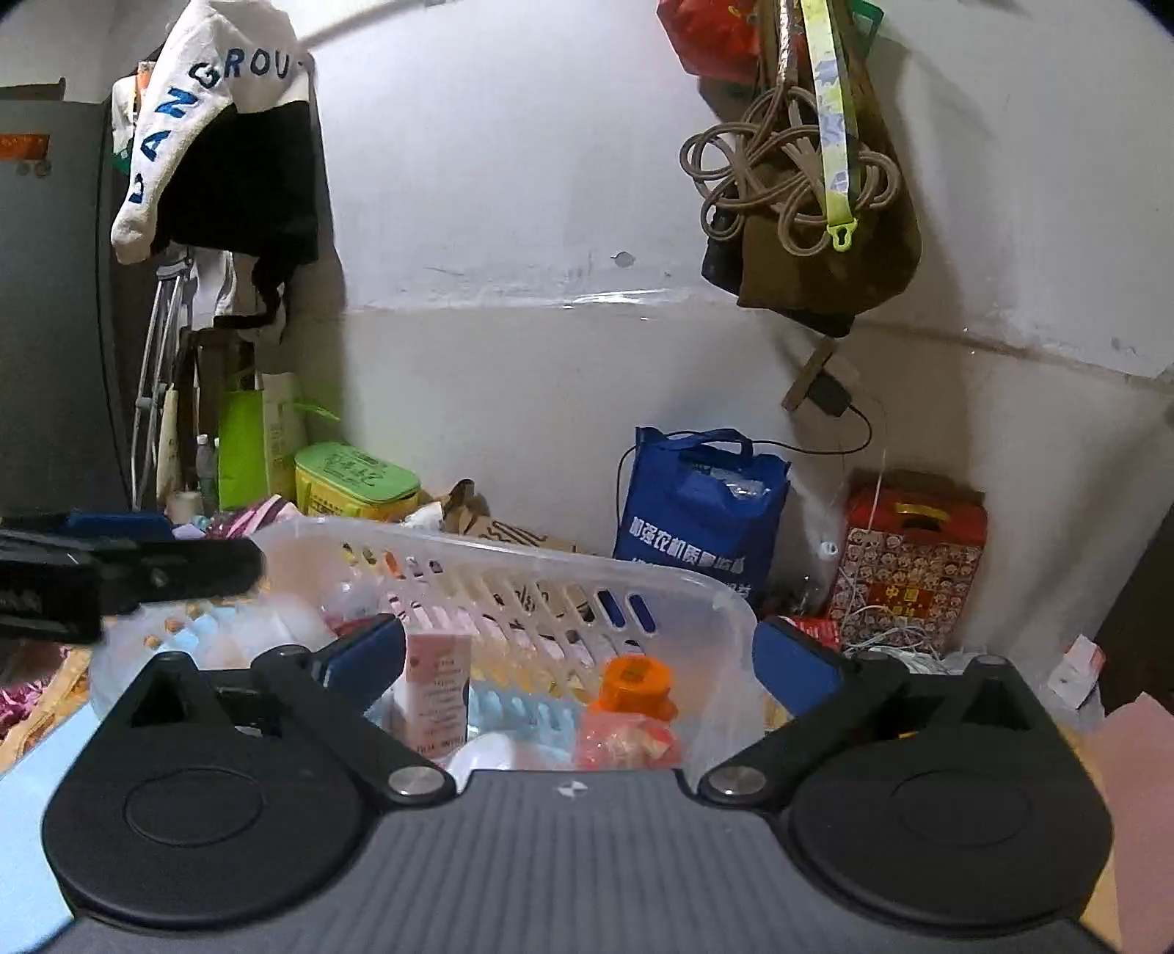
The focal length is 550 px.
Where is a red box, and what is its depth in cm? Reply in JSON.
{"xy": [914, 558], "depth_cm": 79.3}
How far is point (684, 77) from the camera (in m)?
0.708
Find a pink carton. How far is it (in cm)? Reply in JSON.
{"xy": [436, 690], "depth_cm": 25.8}
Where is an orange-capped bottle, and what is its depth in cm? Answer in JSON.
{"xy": [635, 683], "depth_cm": 24.3}
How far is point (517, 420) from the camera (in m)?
1.021
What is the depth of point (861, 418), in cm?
80.6
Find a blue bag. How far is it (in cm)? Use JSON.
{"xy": [698, 506], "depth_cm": 79.0}
